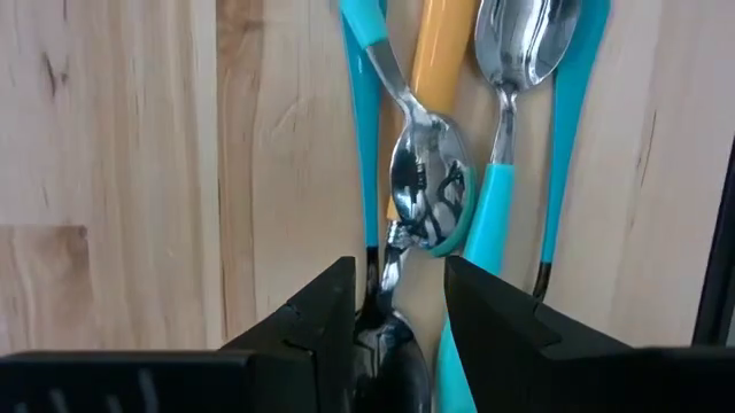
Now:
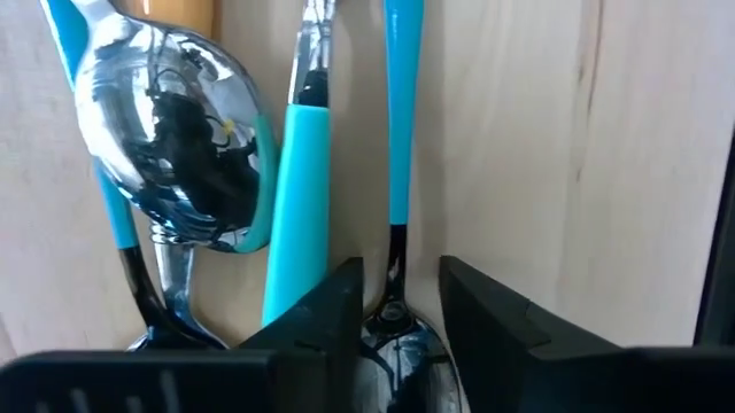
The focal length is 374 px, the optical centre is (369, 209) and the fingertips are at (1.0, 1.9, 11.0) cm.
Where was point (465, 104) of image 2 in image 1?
[576, 171]
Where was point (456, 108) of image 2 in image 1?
[574, 172]
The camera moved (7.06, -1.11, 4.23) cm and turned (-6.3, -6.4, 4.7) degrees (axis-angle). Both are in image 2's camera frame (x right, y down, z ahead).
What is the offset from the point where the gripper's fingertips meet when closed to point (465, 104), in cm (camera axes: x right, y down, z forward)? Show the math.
In image 1: (576, 171)
Lens distortion: small
Without the rotation = (576, 171) rotated by (6.3, 6.4, -4.7) degrees = (634, 104)
Disparity in x = 634 - 465 = 169 px
Pixels from centre = 634 - 369 = 265 px
Depth = (focal length * move right - pixels from centre * move ahead) / disparity = (374 * 7.06 - 265 * 4.23) / 169 = (2640.44 - 1120.95) / 169 = 1519.49 / 169 = 9.0 cm
Right of the camera = (x - centre x) * depth / focal length = (465 - 369) * 9.0 / 374 = 2.3 cm
Down from the camera = (y - centre y) * depth / focal length = (104 - 209) * 9.0 / 374 = -2.5 cm
Offset = (right, down, depth) - fingertips = (2.3, -2.5, 9.0) - (1.0, 1.9, 11.0) = (1.3, -4.4, -2.0) cm
Would closing now pinch that exact spot? no
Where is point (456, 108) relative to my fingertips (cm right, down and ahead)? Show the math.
In image 1: (574, 172)
Lens distortion: small
Without the rotation = (574, 172) rotated by (6.3, 6.4, -4.7) degrees = (631, 105)
Disparity in x = 631 - 456 = 175 px
Pixels from centre = 631 - 369 = 262 px
Depth = (focal length * move right - pixels from centre * move ahead) / disparity = (374 * 7.06 - 262 * 4.23) / 175 = (2640.44 - 1108.26) / 175 = 1532.18 / 175 = 8.8 cm
Right of the camera = (x - centre x) * depth / focal length = (456 - 369) * 8.8 / 374 = 2.0 cm
Down from the camera = (y - centre y) * depth / focal length = (108 - 209) * 8.8 / 374 = -2.4 cm
Offset = (right, down, depth) - fingertips = (2.0, -2.4, 8.8) - (1.0, 1.9, 11.0) = (1.0, -4.3, -2.2) cm
Would closing now pinch that exact spot? no
